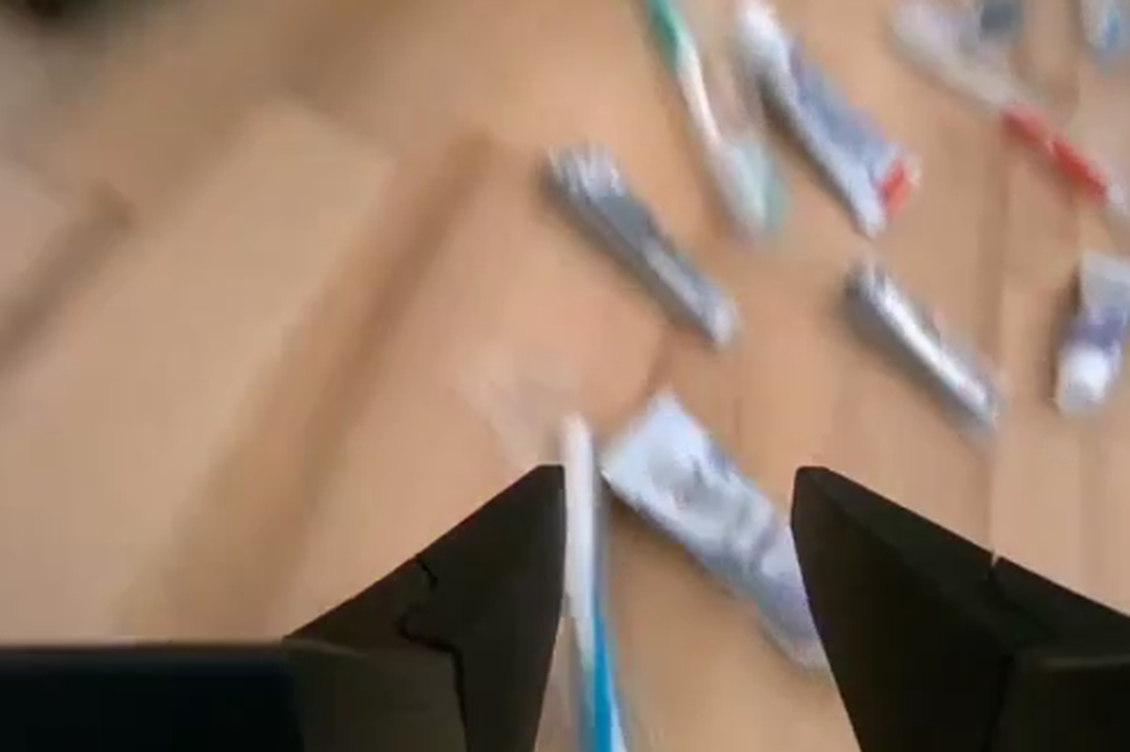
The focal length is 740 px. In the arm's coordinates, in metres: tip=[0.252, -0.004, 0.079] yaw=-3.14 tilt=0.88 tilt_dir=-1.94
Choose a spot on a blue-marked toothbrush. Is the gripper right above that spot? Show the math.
Blue-marked toothbrush: pixel (589, 620)
Where the gripper would land: (510, 599)
Offset right in the image ≈ 0.019 m
Offset up in the image ≈ -0.005 m
Image right, in the arm's axes = (cos(yaw), sin(yaw)) = (cos(-3.14), sin(-3.14)) = (-1.000, -0.002)
Image up, in the arm's axes = (-sin(yaw), cos(yaw)) = (0.002, -1.000)
Move = offset right · image right + offset up · image up = 0.019 · (-1.000, -0.002) + (-0.005) · (0.002, -1.000) = (-0.019, 0.005) m
New position = tip + move = (0.252, -0.004) + (-0.019, 0.005) = (0.233, 0.001) m
Distance to move = √((-0.019)² + 0.005²) = 0.01965 m
Lined up (within 0.02 m)? 0.01965 < 0.02, so yes
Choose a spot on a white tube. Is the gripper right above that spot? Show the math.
White tube: pixel (701, 508)
Where the gripper would land: (510, 599)
Offset right in the image ≈ 0.048 m
Offset up in the image ≈ 0.025 m
Image right, in the arm's axes = (cos(yaw), sin(yaw)) = (cos(-3.14), sin(-3.14)) = (-1.000, -0.002)
Image up, in the arm's axes = (-sin(yaw), cos(yaw)) = (0.002, -1.000)
Move = offset right · image right + offset up · image up = 0.048 · (-1.000, -0.002) + 0.025 · (0.002, -1.000) = (-0.048, -0.025) m
New position = tip + move = (0.252, -0.004) + (-0.048, -0.025) = (0.204, -0.029) m
Distance to move = √((-0.048)² + (-0.025)²) = 0.054 m
Lined up (within 0.02 m)? 0.054 ≥ 0.02, so no
